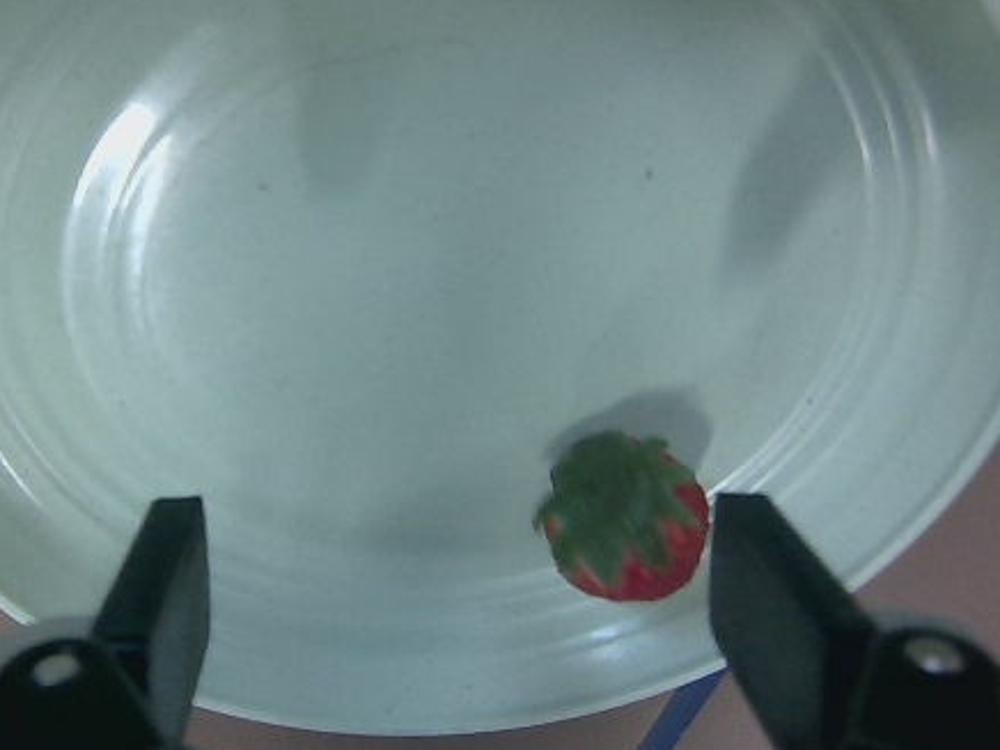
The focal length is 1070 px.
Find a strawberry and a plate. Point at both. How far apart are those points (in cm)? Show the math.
Strawberry: at (622, 521), depth ≈ 20.1 cm
Plate: at (423, 115), depth ≈ 17.0 cm
Gap across the image ≈ 8.1 cm
Depth gap = 20.1 - 17.0 = 3.1 cm
Straight-line distance = sqrt(gap across the image^2 + depth gap^2) = sqrt(8.1^2 + 3.1^2) = 8.7 cm
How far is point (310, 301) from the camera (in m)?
0.189
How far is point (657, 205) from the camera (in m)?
0.180
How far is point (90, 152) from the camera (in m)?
0.168
